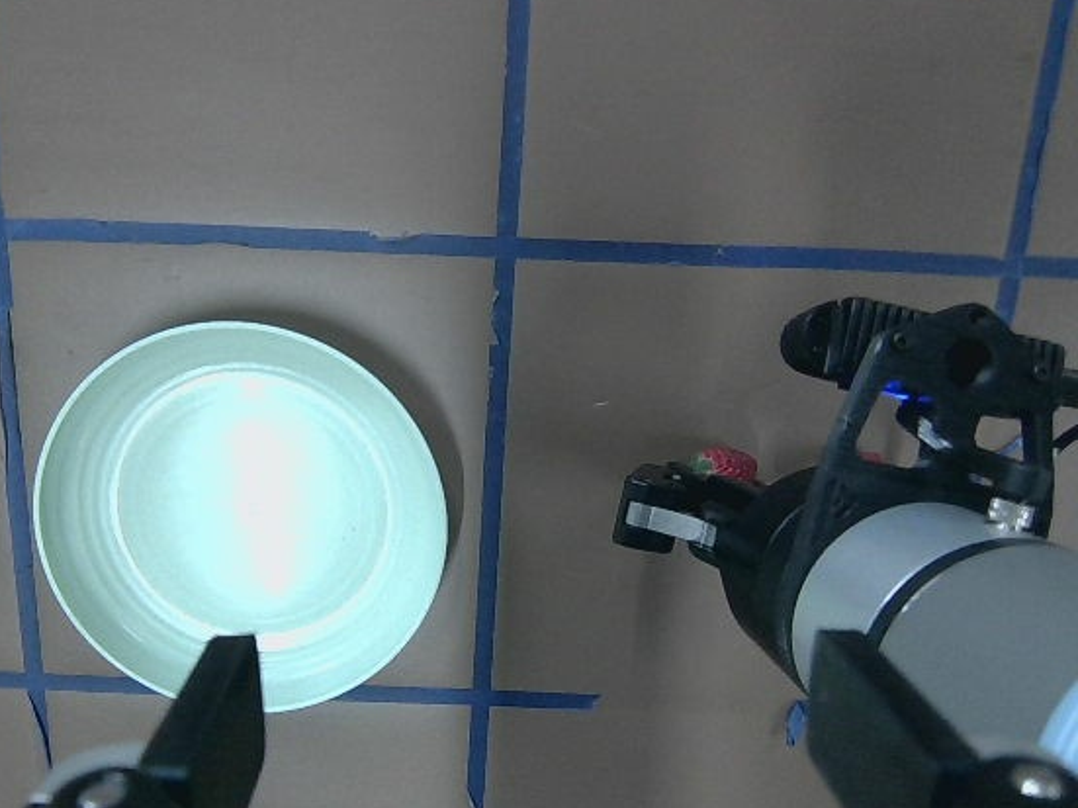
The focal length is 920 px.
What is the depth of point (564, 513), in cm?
46.2
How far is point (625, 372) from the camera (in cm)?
44.3
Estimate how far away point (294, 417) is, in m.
0.441
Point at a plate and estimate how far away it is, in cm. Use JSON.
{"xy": [237, 484], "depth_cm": 45.2}
